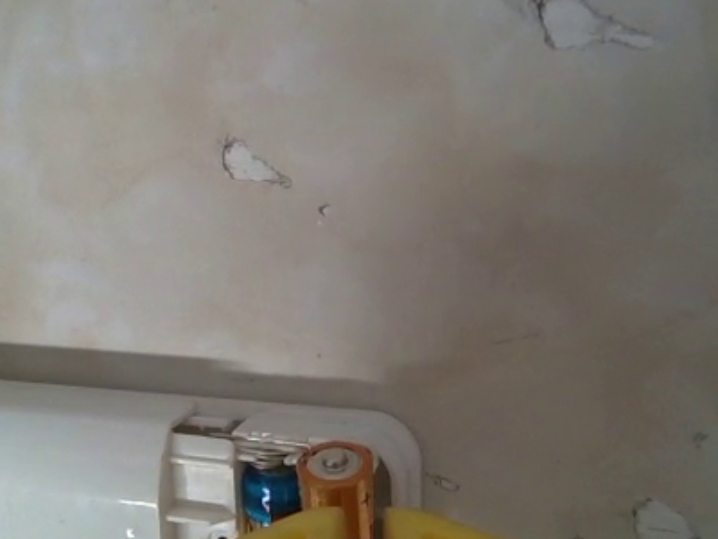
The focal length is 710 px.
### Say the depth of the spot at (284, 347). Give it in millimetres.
I'd estimate 114 millimetres.

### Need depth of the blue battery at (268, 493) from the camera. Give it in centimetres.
About 10.3 centimetres.

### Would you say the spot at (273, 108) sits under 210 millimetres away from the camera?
Yep.

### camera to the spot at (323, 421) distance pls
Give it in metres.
Maybe 0.108 metres.

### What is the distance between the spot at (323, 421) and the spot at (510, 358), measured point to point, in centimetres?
~3.0 centimetres

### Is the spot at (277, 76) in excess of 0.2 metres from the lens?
Nope.

